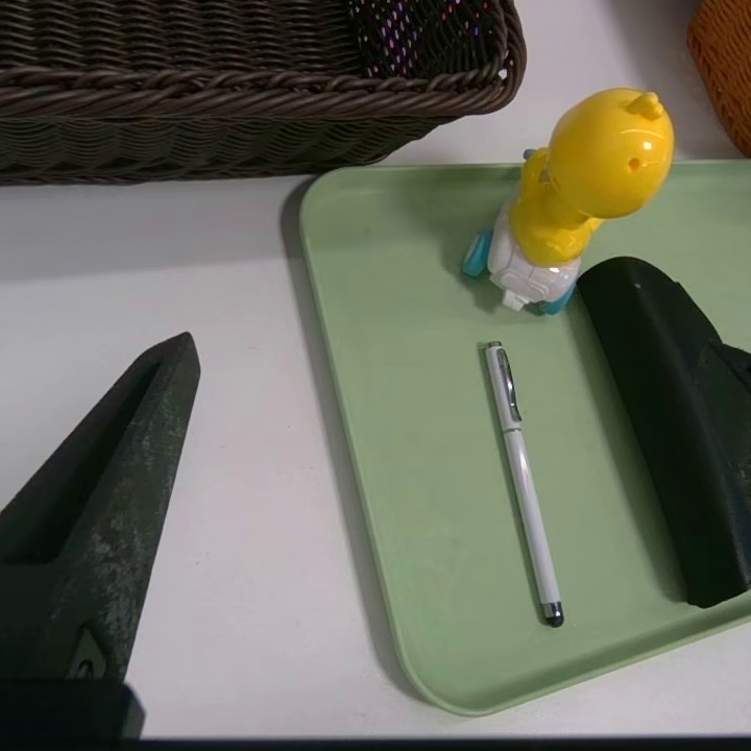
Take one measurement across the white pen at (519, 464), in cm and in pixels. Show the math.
Actual span ≈ 13.8 cm
Edges: (493, 341), (555, 626)
Span in the image = √((555 − 493)² + (626 − 341)²) = 292 px
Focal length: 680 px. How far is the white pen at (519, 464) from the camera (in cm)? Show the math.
Depth = focal length × actual span / span in the image = 680 × 13.8 / 292 = 32.1 cm
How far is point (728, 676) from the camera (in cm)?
32.6
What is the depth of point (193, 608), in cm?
26.8
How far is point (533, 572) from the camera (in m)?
0.312
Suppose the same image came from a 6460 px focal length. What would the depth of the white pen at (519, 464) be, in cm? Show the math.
Depth = focal length × actual span / span in the image = 6460 × 13.8 / 292 = 305.3 cm
